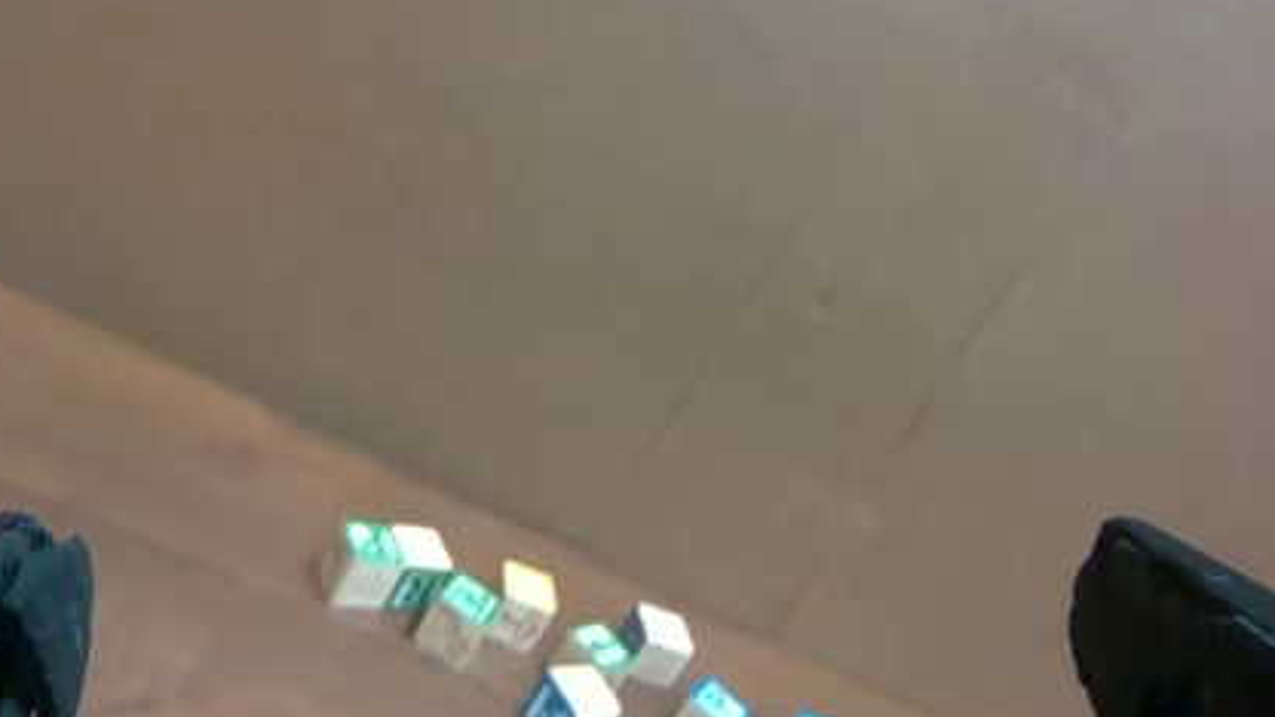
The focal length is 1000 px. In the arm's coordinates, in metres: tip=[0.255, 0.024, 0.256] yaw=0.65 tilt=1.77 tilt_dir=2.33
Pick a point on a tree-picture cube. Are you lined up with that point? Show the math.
Tree-picture cube: pixel (458, 620)
Spot straight below the gripper: below the image
Offset right in the image ≈ 0.083 m
Offset up in the image ≈ 0.349 m
Image right, in the arm's axes = (cos(yaw), sin(yaw)) = (cos(0.65), sin(0.65)) = (0.796, 0.605)
Image up, in the arm's axes = (-sin(yaw), cos(yaw)) = (-0.605, 0.796)
Move = offset right × image right + offset up × image up = 0.083 × (0.796, 0.605) + 0.349 × (-0.605, 0.796) = (-0.145, 0.328) m
New position = tip + move = (0.255, 0.024) + (-0.145, 0.328) = (0.110, 0.352) m
Length of the move = √((-0.145)² + 0.328²) = 0.359 m
Lined up (within 0.02 m)? 0.359 ≥ 0.02, so no
